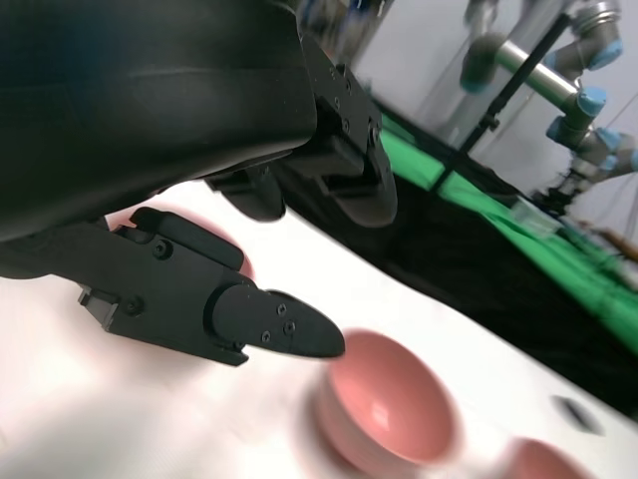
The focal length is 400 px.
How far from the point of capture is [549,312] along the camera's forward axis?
0.89 m

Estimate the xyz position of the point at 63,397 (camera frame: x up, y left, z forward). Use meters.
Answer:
(-0.092, 0.151, 0.227)

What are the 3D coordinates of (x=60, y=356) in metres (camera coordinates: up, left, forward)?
(-0.073, 0.164, 0.243)

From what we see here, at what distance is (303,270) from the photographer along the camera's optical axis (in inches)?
19.19

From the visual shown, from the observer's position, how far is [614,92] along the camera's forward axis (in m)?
1.42

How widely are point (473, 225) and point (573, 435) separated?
0.47m

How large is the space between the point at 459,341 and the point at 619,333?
1.813 feet

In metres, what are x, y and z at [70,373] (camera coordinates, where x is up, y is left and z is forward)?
(-0.082, 0.155, 0.238)

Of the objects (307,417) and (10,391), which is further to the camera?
(307,417)

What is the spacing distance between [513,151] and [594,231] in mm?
459

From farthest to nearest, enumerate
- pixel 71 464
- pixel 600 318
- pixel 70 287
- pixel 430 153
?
1. pixel 430 153
2. pixel 600 318
3. pixel 70 287
4. pixel 71 464

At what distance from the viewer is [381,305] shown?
0.53 metres

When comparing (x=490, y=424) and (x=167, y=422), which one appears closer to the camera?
(x=167, y=422)

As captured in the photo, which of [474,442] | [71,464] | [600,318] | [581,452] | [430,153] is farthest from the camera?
[430,153]

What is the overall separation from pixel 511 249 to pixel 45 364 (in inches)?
34.18

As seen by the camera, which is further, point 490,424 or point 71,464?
point 490,424

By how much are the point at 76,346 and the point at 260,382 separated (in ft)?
0.43

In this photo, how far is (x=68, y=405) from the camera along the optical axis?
225 mm

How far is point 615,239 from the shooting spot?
1101 mm

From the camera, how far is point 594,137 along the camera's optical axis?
3.775ft

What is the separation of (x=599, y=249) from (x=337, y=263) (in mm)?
1128

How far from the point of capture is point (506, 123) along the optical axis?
4.945 feet

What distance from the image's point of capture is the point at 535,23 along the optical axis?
1.39m
